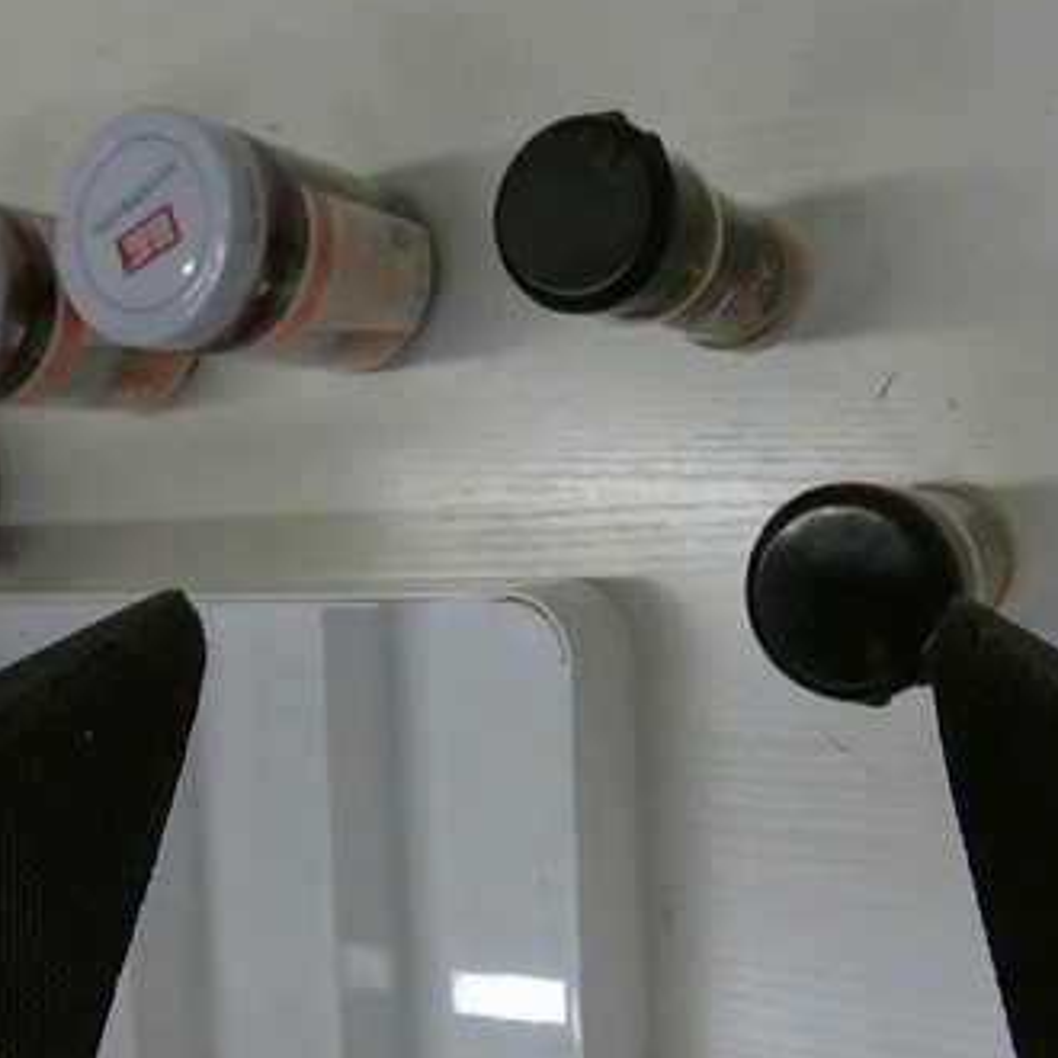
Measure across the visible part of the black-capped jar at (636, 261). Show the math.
Real span ≈ 3.7 cm
Opposite edges: (599, 312), (699, 175)
Span in pixels = √((699 - 599)² + (312 - 175)²) = 170 px
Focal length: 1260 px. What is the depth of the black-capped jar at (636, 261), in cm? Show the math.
Depth = focal length × real span / span in pixels = 1260 × 3.7 / 170 = 27.4 cm
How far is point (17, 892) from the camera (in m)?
0.104
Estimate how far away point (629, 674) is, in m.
0.357
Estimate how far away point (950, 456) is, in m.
0.326
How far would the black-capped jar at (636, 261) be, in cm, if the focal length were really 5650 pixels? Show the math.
Depth = focal length × real span / span in pixels = 5650 × 3.7 / 170 = 123.0 cm
